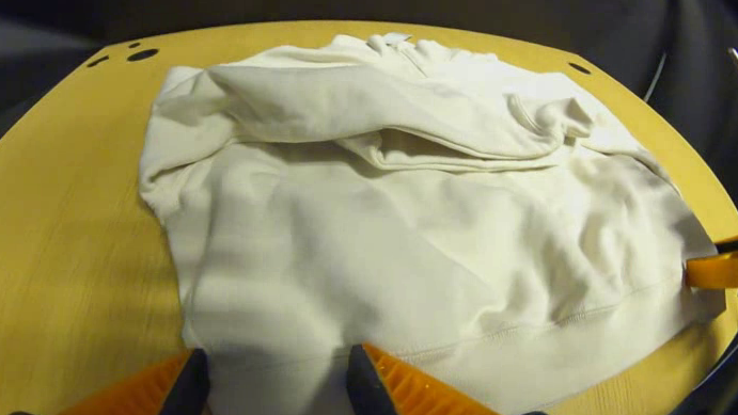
(1) I'm trying to figure out if pixel (182,98) or pixel (441,317) is closer to the camera. Which?
Solution: pixel (441,317)
(2) Of pixel (293,64) and pixel (414,1), which one is farther from the camera?
Solution: pixel (414,1)
(3) Estimate how far pixel (414,1) lies from pixel (45,205) in the physical scene. Report lengths in inches. Roughly is fine. Write numbers in words.
Solution: twenty-seven inches
(4) What's the z-distance of pixel (45,205) from the camera in inches? Roughly is fine. Write numbers in words.
Solution: seven inches
(5) Which is further off, pixel (309,331) or pixel (487,35)?
Solution: pixel (487,35)
